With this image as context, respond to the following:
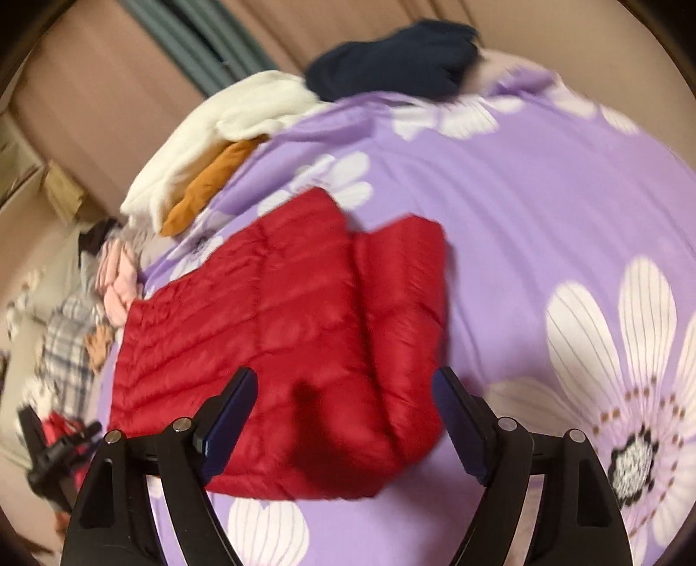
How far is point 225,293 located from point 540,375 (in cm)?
22.5

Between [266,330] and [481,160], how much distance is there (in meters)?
0.25

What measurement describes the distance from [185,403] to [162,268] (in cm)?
56.6

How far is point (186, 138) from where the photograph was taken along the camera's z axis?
0.41m

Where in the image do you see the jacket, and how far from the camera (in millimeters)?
(283, 348), 149 millimeters

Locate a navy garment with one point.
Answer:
(392, 61)

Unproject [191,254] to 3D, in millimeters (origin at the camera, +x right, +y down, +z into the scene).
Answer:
(-355, -102, 521)

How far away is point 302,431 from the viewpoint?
0.394 ft

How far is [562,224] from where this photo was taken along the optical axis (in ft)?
0.48

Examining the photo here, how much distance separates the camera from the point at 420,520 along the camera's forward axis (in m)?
0.10

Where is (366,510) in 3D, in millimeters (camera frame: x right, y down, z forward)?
(10, 131, 129)

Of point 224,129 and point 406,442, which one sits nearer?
point 406,442

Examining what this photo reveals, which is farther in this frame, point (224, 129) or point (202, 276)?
point (224, 129)

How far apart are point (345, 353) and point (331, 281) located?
50 mm

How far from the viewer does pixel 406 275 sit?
0.15 metres

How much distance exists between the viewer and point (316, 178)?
0.39m

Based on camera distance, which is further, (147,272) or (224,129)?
(147,272)

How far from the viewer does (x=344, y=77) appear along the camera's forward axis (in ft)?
1.12

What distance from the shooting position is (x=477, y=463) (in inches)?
2.44
